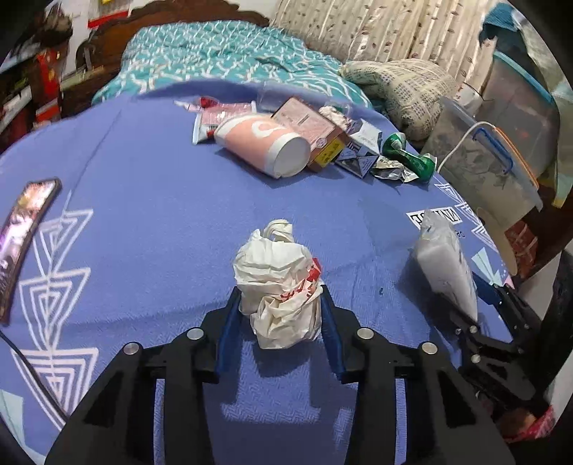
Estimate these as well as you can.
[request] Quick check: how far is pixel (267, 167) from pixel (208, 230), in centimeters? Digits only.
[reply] 8.5
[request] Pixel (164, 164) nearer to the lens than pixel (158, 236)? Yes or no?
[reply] No.
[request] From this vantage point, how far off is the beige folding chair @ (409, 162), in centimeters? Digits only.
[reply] Not in the image.
